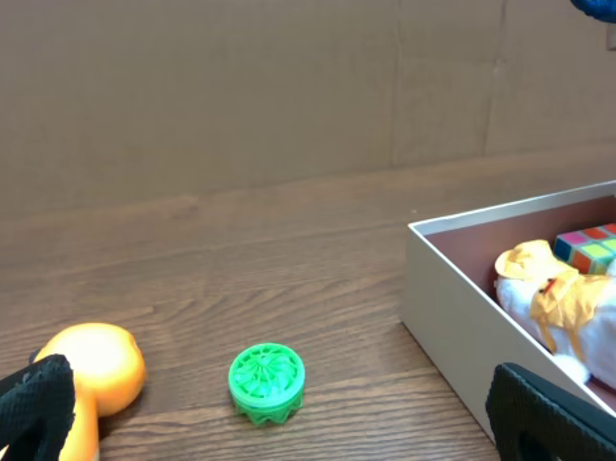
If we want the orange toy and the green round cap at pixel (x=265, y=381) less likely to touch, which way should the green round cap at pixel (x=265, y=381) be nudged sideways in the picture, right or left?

right

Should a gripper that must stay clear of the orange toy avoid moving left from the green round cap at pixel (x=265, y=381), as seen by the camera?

yes

